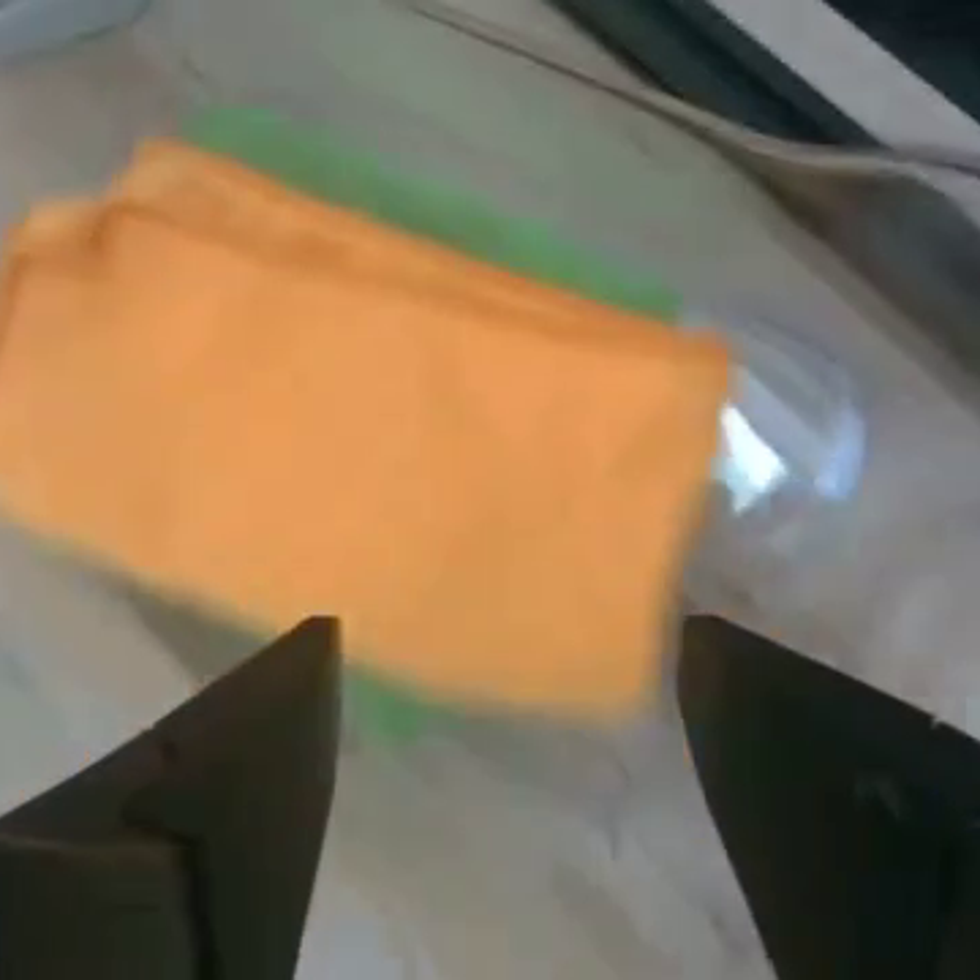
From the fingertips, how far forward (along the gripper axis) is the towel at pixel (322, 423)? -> Something like 11.6 cm.
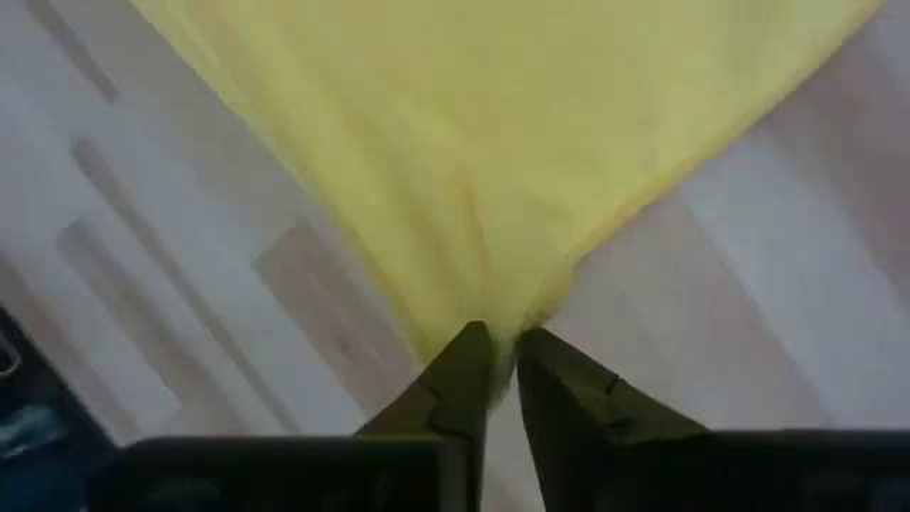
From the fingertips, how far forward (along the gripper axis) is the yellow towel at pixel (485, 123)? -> Something like 9.4 cm.
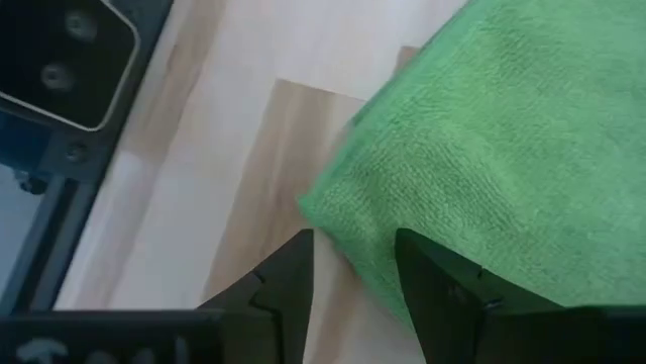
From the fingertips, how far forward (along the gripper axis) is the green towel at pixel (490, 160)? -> Something like 1.2 cm.
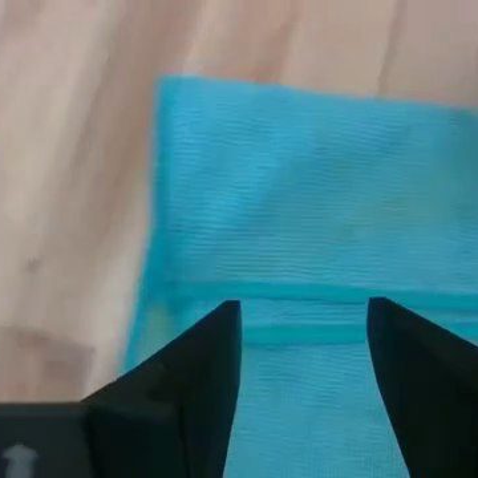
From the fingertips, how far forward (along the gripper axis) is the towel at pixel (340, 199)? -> Something like 7.9 cm.
